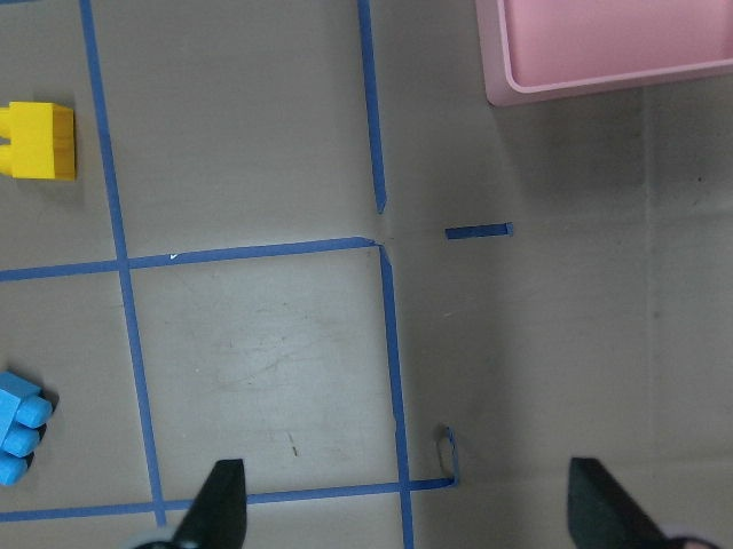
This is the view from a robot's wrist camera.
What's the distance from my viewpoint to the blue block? approximately 19.0 inches
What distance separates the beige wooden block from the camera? can't see any beige wooden block
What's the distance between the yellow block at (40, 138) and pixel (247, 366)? approximately 10.3 inches
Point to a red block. not in this picture
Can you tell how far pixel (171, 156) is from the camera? approximately 18.7 inches
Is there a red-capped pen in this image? no
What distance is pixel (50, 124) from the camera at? approximately 17.4 inches
